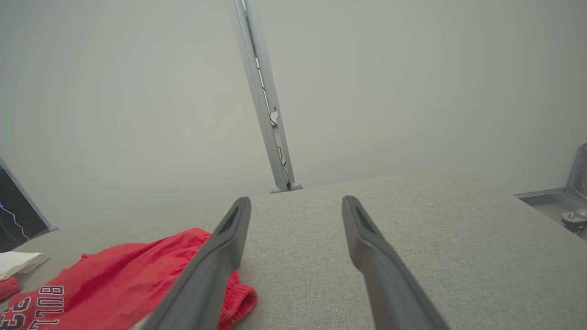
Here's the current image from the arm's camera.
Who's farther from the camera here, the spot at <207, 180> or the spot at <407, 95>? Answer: the spot at <207, 180>
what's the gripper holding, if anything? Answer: nothing
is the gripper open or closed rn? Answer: open
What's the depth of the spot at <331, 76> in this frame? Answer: roughly 64 cm
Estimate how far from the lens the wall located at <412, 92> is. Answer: roughly 64 cm
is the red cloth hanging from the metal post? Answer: No, it's lying on the grey surface.
